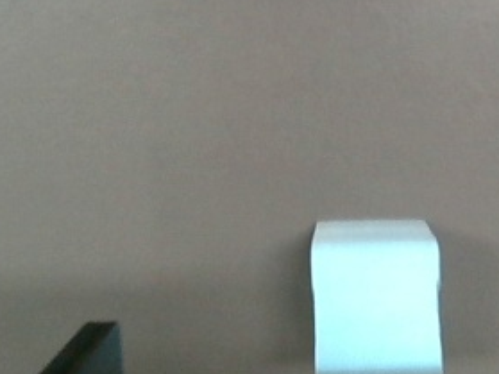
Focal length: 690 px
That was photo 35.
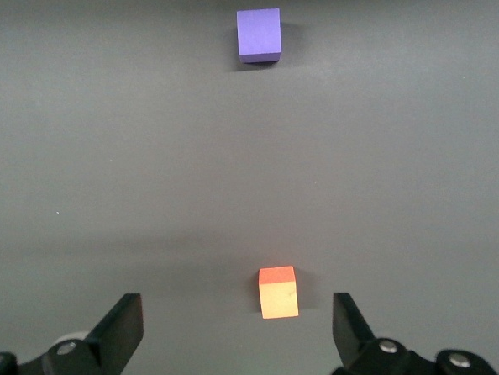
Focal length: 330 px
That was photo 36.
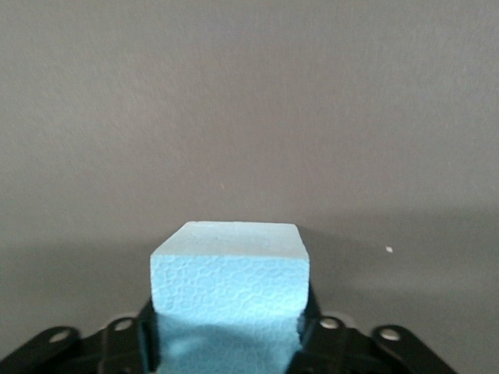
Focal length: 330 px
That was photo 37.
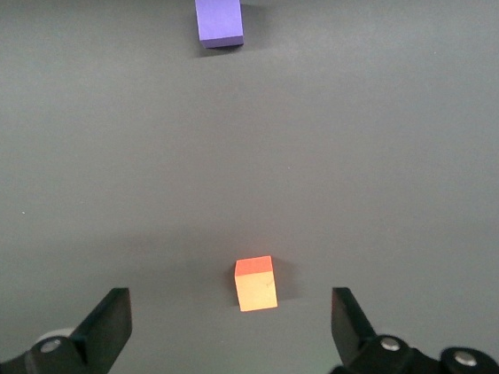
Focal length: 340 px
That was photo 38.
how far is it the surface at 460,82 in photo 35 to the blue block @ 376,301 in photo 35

12.8 centimetres

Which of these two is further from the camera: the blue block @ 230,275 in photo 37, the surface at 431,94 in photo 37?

the surface at 431,94 in photo 37

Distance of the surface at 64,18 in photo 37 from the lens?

17.7 centimetres

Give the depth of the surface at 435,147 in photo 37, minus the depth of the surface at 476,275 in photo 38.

-43.2 centimetres

